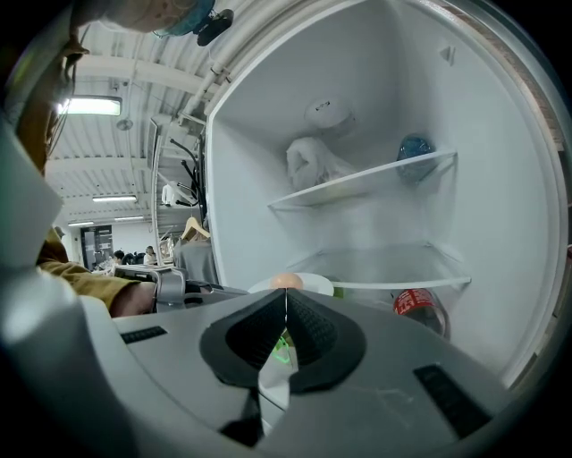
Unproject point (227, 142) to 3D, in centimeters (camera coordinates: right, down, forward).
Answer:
(-14.3, -20.5, 27.9)

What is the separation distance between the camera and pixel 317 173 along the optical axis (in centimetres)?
39.5

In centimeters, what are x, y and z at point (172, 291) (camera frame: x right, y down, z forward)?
(-11.0, 6.1, 10.0)

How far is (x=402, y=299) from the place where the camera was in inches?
8.99

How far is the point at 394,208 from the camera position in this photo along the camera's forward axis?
39.5cm

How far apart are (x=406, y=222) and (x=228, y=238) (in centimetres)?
53.7

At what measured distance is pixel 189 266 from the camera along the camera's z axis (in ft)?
1.886

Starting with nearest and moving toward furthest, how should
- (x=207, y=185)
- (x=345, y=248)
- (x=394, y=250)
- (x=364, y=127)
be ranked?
(x=207, y=185), (x=364, y=127), (x=394, y=250), (x=345, y=248)

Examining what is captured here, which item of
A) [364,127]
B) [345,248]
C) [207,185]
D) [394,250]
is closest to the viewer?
[207,185]

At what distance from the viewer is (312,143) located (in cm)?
34.2

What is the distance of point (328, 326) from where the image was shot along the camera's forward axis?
0.204 feet

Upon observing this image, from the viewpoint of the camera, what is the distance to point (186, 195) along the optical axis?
884 millimetres

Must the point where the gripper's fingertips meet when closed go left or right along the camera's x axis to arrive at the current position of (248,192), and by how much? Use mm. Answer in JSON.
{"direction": "left", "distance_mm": 87}

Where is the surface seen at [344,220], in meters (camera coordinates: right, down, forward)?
(0.230, -0.028, 0.512)

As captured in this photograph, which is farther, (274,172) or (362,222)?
(362,222)

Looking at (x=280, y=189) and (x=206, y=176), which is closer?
(x=206, y=176)

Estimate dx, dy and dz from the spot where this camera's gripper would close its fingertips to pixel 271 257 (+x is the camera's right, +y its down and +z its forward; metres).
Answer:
(-0.033, 0.024, 0.241)

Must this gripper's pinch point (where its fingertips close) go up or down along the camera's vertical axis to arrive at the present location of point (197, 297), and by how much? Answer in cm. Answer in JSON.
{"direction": "down", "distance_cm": 2.7}

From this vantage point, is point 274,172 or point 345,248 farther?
point 345,248

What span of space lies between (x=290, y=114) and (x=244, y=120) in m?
0.117

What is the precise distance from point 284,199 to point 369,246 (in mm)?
368

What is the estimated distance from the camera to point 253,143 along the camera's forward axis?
0.342 metres

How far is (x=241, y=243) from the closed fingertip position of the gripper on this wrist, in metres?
0.201

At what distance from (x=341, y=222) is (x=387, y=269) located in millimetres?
246

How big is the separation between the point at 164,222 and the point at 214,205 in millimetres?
1489

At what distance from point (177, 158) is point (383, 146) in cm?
136.7

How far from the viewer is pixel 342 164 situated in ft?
1.279
